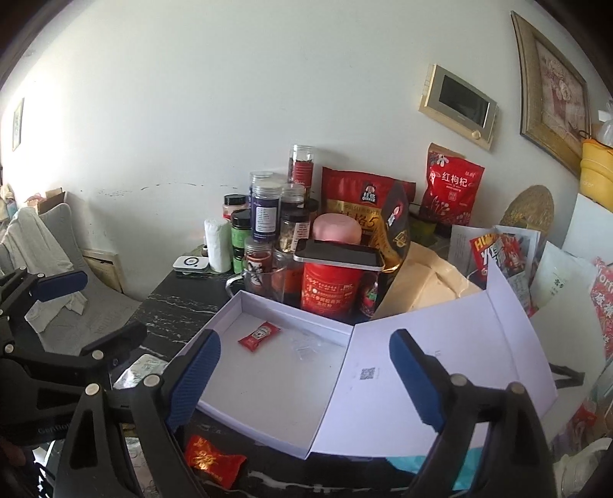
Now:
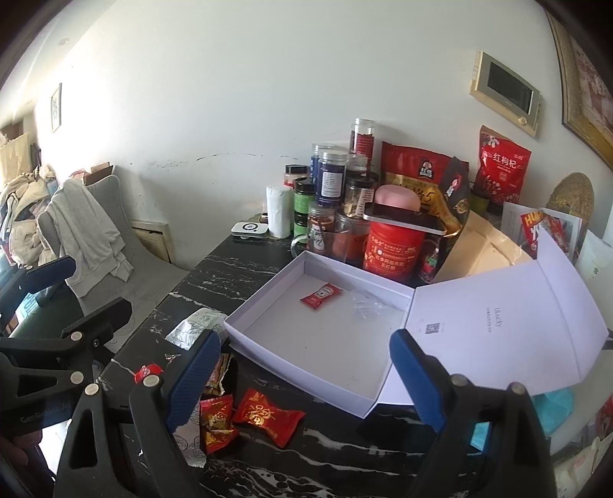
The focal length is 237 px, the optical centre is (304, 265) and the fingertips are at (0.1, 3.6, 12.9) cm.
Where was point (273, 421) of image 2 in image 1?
[216, 466]
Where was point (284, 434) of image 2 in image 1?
[228, 477]
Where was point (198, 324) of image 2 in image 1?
[140, 373]
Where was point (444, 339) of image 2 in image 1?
[379, 387]
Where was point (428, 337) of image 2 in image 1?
[363, 383]
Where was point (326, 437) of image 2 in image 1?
[270, 478]
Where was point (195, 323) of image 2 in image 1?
[138, 372]
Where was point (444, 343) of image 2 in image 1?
[378, 391]
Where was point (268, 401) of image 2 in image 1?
[211, 447]
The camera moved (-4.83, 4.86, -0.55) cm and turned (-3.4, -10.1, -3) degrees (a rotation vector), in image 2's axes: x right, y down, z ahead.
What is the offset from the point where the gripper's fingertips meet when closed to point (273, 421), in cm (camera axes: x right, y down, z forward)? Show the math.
In image 1: (216, 466)
Lens distortion: too large to triangulate
Depth ≈ 23.8 cm
Right of the camera ≈ -3.8 cm
Down from the camera ≈ 18.8 cm
From the fingertips = (right, down, depth) - fingertips = (-3.8, 18.8, 23.8) - (0.1, 3.6, 12.9) = (-3.9, 15.2, 10.9) cm
Between the fingers? no
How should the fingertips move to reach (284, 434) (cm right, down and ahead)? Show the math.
In image 1: (228, 477)
Lens distortion: too large to triangulate
Depth ≈ 23.3 cm
Right of the camera ≈ -2.5 cm
Down from the camera ≈ 20.5 cm
From the fingertips = (right, down, depth) - fingertips = (-2.5, 20.5, 23.3) - (0.1, 3.6, 12.9) = (-2.6, 16.9, 10.4) cm
Between the fingers? no
